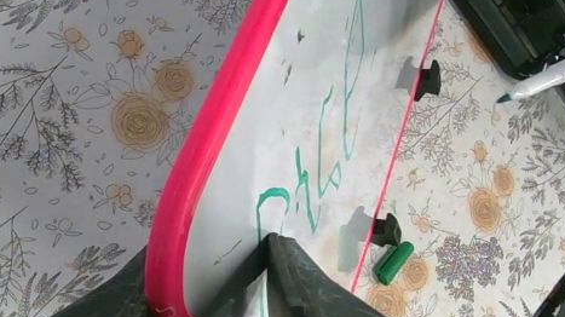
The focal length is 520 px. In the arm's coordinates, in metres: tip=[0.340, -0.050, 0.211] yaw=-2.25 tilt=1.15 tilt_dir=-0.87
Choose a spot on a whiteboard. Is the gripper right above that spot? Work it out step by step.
Whiteboard: at (287, 156)
Going straight down, the gripper lands at: (227, 248)
Error right in the image ≈ 0.009 m
Error up in the image ≈ 0.023 m
Image right, in the arm's axes = (cos(yaw), sin(yaw)) = (cos(-2.25), sin(-2.25)) = (-0.628, -0.778)
Image up, in the arm's axes = (-sin(yaw), cos(yaw)) = (0.778, -0.628)
Move = error right * image right + error up * image up = 0.009 * (-0.628, -0.778) + 0.023 * (0.778, -0.628) = (0.012, -0.021) m
Goal = tip + move = (0.340, -0.050) + (0.012, -0.021) = (0.352, -0.071) m
Length of the move = sqrt(0.012^2 + (-0.021)^2) = 0.024 m
Lined up (within 0.02 m)? 0.024 >= 0.02, so no
